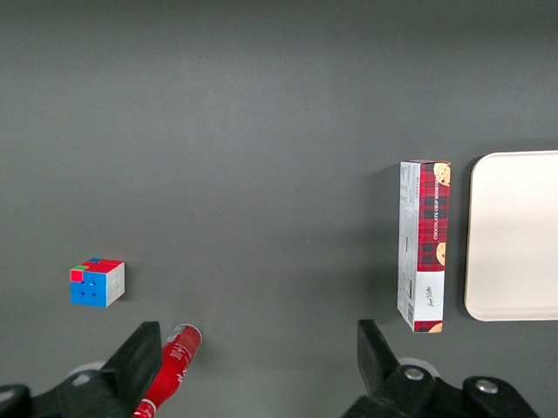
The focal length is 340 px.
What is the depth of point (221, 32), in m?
0.496
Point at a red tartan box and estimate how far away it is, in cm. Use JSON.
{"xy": [425, 178], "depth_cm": 43.1}
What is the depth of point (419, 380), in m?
0.099
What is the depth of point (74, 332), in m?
0.580
